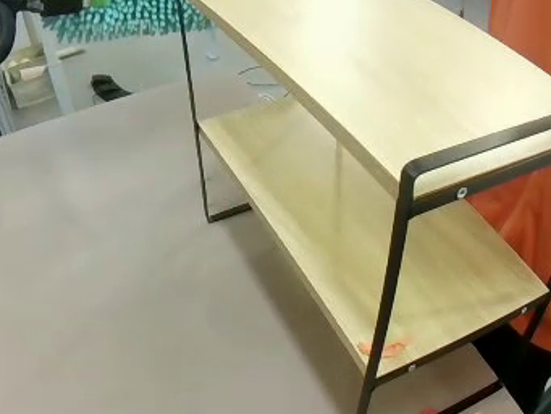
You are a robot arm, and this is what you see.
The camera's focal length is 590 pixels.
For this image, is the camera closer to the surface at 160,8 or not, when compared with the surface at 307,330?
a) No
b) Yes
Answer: a
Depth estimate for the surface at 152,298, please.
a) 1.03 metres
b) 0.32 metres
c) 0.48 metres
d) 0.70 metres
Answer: d
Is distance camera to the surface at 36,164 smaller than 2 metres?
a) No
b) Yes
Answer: b
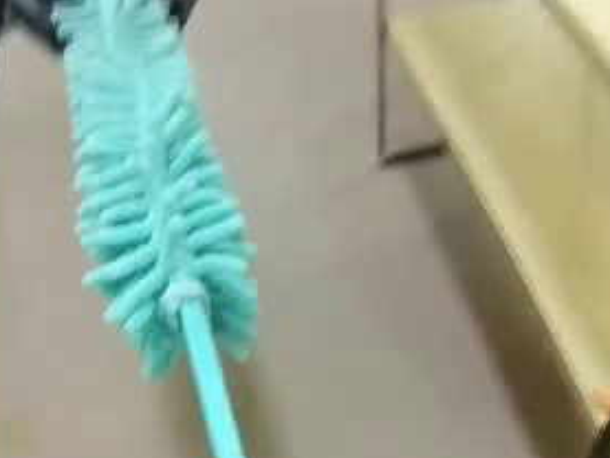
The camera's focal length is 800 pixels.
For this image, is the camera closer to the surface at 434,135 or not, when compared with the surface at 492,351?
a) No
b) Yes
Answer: a
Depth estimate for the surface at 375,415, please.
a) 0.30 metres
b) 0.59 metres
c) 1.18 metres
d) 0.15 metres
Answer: b
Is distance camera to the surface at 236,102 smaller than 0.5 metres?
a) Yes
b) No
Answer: b
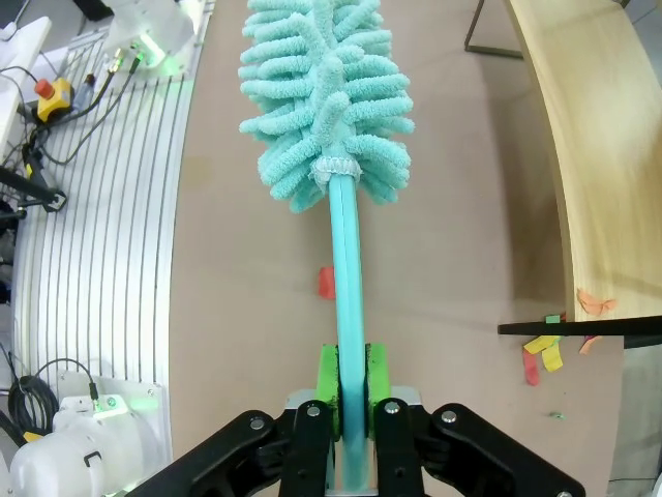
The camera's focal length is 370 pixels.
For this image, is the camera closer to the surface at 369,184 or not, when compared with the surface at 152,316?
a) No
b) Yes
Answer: b
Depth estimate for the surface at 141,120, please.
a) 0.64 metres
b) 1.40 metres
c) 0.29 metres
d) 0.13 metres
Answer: a
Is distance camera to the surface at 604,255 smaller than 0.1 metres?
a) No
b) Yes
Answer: a
